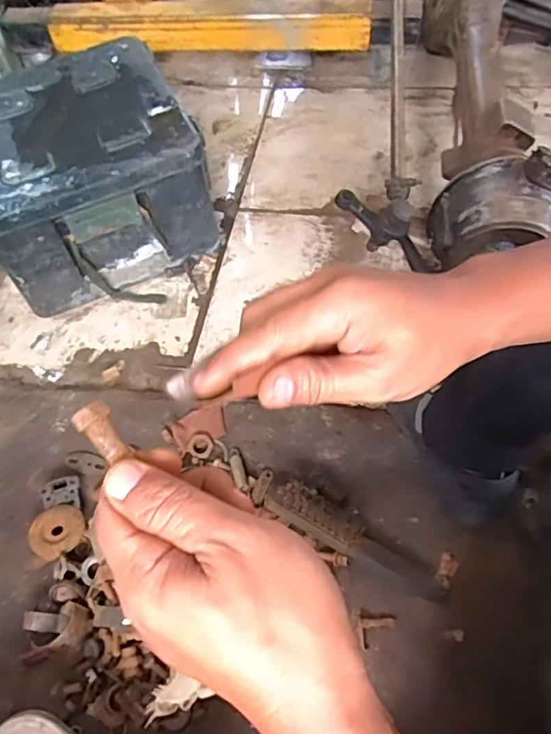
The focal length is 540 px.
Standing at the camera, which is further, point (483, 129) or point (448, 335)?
point (483, 129)

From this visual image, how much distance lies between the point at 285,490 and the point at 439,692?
0.900 feet

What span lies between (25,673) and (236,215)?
2.619ft

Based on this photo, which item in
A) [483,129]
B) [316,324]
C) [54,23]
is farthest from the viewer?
[54,23]

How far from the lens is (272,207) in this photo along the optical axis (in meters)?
1.030

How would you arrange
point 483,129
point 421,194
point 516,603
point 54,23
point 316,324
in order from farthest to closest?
point 54,23, point 421,194, point 483,129, point 516,603, point 316,324

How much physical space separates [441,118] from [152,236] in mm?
646

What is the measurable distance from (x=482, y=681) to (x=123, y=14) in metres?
1.281

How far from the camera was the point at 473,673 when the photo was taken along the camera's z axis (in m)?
0.598

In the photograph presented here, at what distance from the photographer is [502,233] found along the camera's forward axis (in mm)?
701

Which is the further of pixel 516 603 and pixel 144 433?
pixel 144 433

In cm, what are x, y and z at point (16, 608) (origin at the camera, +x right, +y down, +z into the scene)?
(-32.6, 30.5, 67.1)

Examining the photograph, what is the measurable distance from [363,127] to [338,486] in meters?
0.781

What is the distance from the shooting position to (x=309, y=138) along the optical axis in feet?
3.727

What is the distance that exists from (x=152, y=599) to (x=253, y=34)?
3.876ft

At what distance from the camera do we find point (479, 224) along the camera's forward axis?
0.710 m

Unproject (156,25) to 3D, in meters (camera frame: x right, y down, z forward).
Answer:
(-0.240, -0.691, 1.110)

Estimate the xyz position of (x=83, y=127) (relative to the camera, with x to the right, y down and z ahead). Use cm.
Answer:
(-30.5, -37.8, 86.2)

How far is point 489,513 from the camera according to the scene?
63.2 centimetres

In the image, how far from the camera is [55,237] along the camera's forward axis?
2.662 ft

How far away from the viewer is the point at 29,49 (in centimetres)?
115.1

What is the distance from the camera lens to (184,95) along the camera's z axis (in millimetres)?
1207

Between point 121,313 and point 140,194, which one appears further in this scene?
point 121,313
